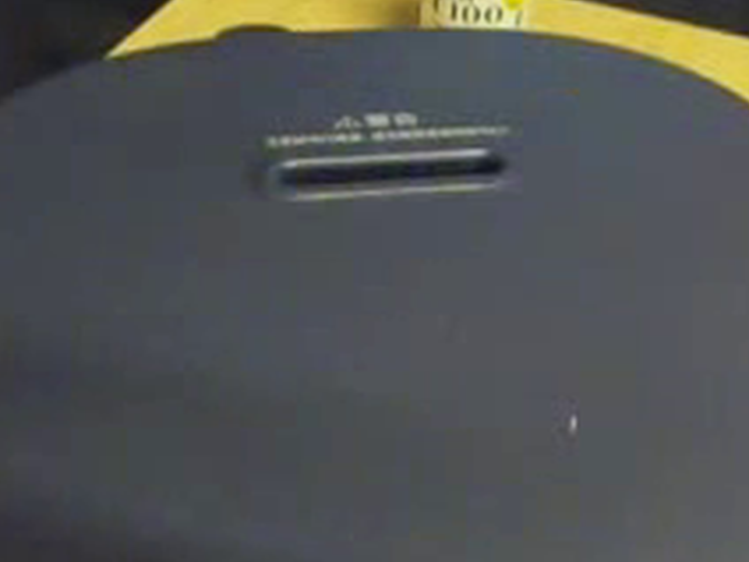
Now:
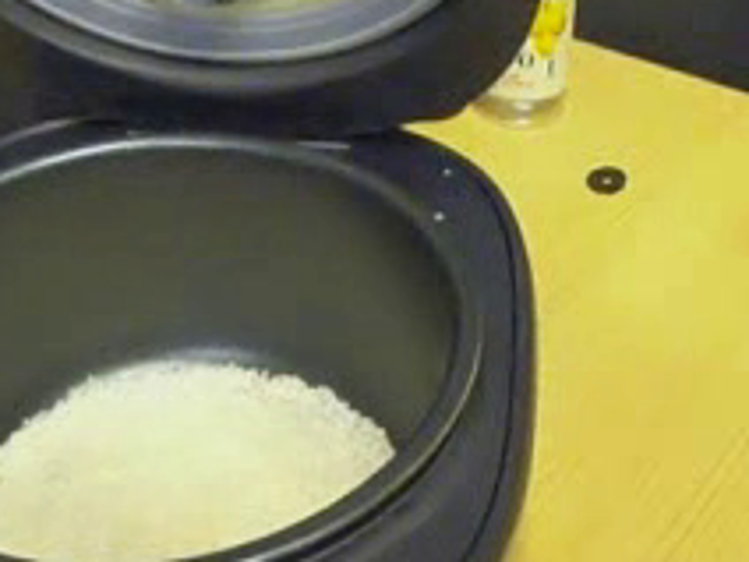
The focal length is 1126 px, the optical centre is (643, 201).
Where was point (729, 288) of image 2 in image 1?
out of view
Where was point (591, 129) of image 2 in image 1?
hidden
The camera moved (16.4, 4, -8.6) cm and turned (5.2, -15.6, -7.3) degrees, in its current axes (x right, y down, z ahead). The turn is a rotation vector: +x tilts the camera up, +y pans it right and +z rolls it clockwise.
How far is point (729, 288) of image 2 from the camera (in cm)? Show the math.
Match in image 1: out of view, so can't triangulate
Estimated depth ≈ 59.7 cm
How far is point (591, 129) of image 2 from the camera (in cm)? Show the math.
Match in image 1: hidden, so can't triangulate
Estimated depth ≈ 72.5 cm
